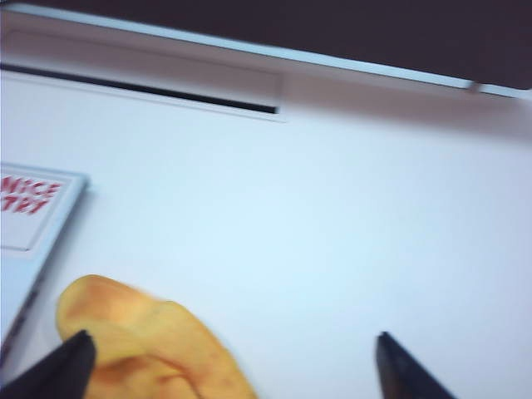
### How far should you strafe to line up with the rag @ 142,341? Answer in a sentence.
The sideways correction needed to align the end effector with the rag @ 142,341 is 7.5 centimeters to the left.

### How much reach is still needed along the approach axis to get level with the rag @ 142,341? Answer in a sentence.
The forward distance from the fingertips along the tool axis to the rag @ 142,341 is 9.5 centimeters.

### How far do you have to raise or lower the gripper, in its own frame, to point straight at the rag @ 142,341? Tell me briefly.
It's 12.3 centimeters down in the gripper's frame.

